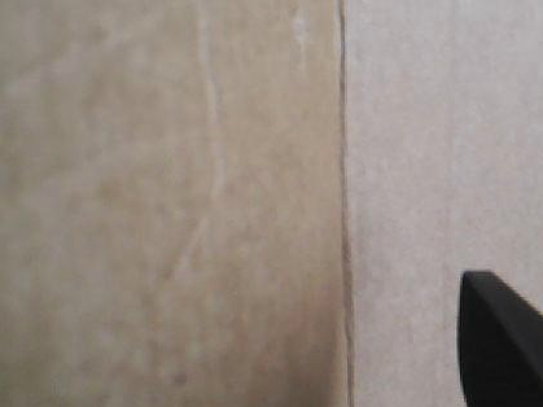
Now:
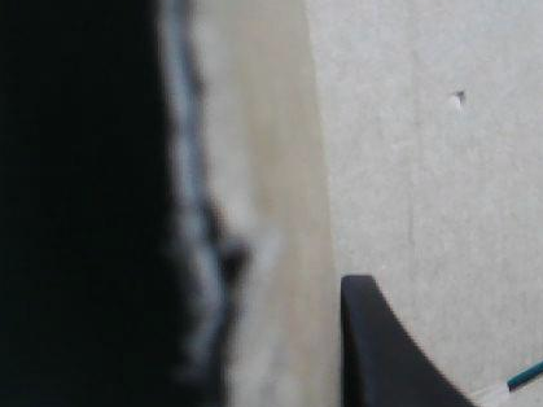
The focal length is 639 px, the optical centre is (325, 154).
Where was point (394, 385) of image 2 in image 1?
on the gripper
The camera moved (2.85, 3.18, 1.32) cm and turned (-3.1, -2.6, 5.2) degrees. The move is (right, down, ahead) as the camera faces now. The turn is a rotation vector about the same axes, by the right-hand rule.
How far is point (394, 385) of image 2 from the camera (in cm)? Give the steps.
In image 1: it moves with the camera, so can't triangulate
Depth ≈ 8.0 cm
